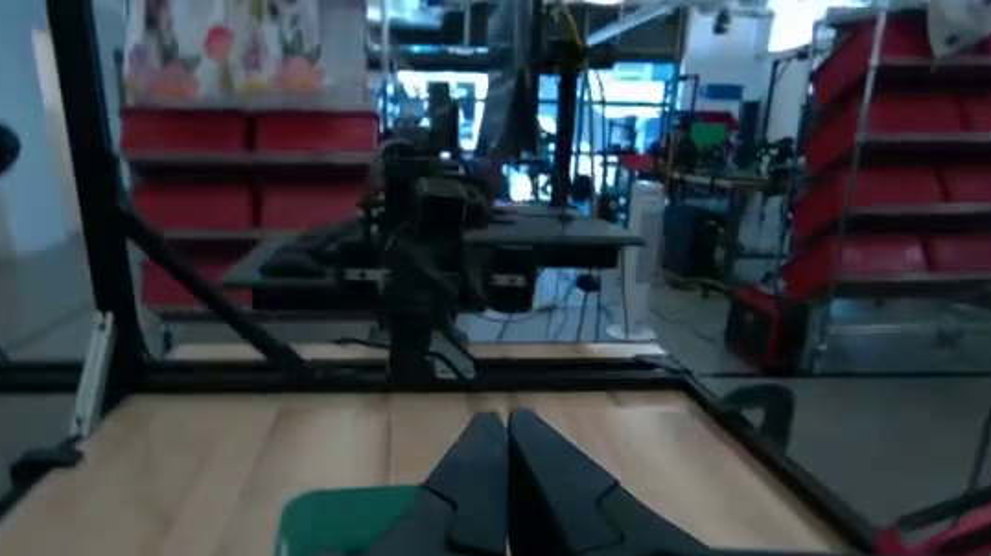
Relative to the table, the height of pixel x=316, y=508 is 2 inches.
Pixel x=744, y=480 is 0 inches above the table.
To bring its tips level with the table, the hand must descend 10 inches.
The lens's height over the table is 12 inches.
